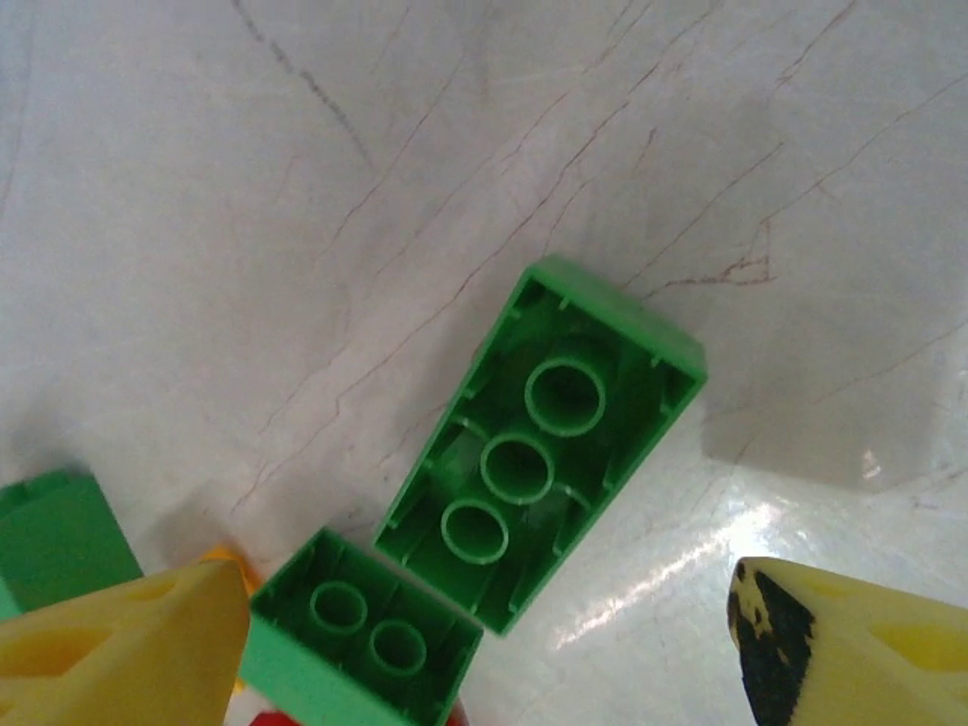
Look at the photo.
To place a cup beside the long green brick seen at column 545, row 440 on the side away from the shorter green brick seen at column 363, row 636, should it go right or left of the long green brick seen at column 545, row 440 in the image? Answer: right
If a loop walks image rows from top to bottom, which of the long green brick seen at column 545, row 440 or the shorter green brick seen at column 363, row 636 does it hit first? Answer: the long green brick
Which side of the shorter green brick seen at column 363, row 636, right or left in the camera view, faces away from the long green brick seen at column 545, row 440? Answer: left
